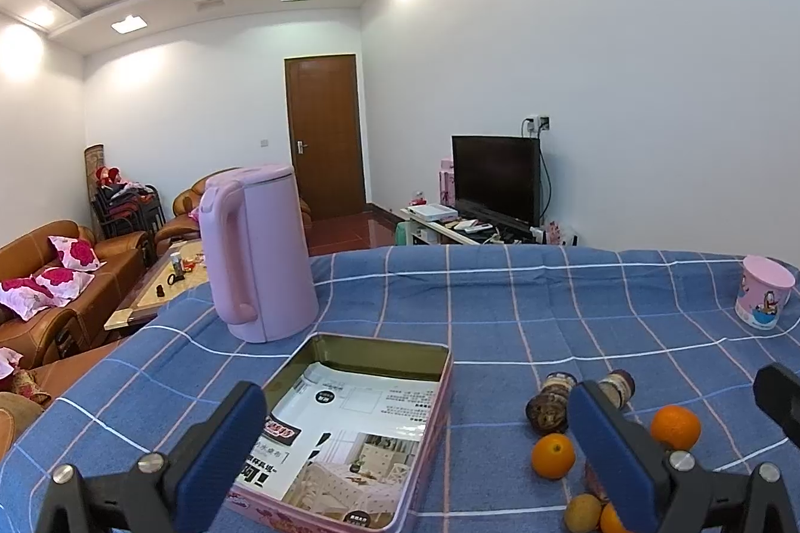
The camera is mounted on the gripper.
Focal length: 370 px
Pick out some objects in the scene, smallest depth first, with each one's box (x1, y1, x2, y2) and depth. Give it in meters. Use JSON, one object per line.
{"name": "orange fruit", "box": [650, 405, 701, 451], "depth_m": 0.220}
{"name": "orange fruit", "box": [531, 433, 576, 479], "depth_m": 0.223}
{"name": "pink electric kettle", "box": [199, 165, 319, 343], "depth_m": 0.404}
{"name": "wooden coffee table", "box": [104, 240, 208, 331], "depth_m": 1.374}
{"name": "black television", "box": [452, 135, 542, 233], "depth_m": 1.898}
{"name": "brown leather sofa", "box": [155, 167, 311, 256], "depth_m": 2.812}
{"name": "brown wooden door", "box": [285, 55, 366, 220], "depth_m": 3.877}

